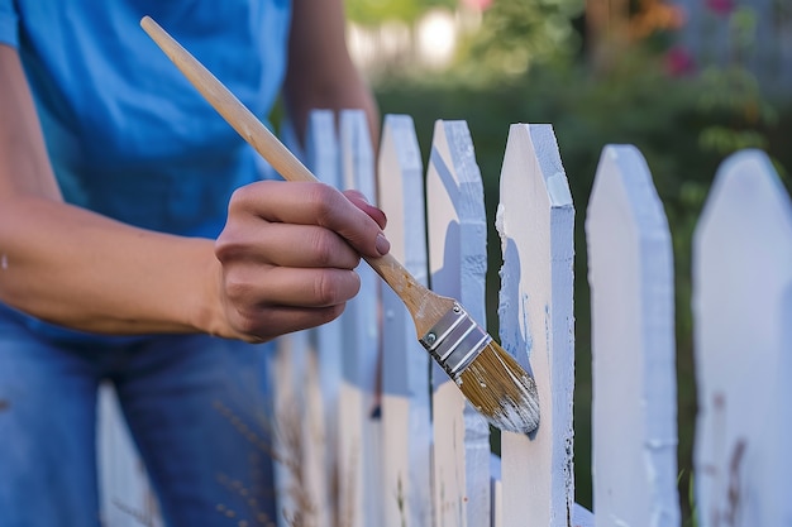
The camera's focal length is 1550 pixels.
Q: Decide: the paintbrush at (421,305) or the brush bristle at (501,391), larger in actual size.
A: the paintbrush
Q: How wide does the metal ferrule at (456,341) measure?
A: 1.3 inches
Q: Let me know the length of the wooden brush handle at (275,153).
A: 8.0 inches
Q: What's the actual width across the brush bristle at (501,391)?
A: 1.2 inches
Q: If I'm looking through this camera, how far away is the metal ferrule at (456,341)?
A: 30.3 inches
